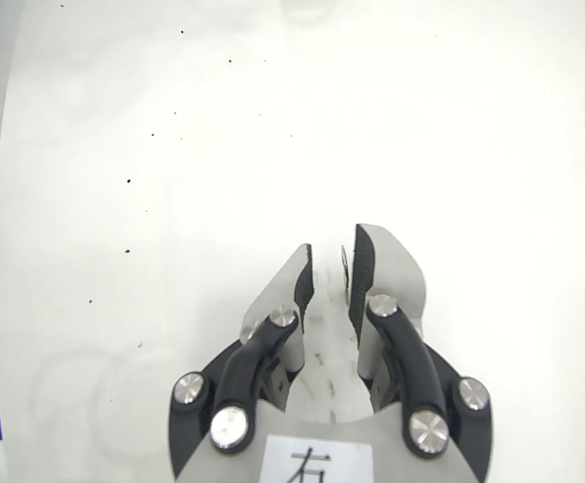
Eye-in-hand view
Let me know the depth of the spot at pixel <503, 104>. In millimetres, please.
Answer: ~164 millimetres
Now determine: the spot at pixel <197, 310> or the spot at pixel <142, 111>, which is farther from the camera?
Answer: The spot at pixel <142, 111>
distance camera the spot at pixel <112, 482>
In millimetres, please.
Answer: ~135 millimetres
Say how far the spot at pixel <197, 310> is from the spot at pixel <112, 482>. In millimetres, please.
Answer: ~99 millimetres
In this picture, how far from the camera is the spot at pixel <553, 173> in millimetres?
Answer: ~151 millimetres
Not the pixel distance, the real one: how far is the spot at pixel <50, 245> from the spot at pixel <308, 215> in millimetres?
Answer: ~160 millimetres
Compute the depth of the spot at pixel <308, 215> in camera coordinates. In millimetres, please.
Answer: ~157 millimetres
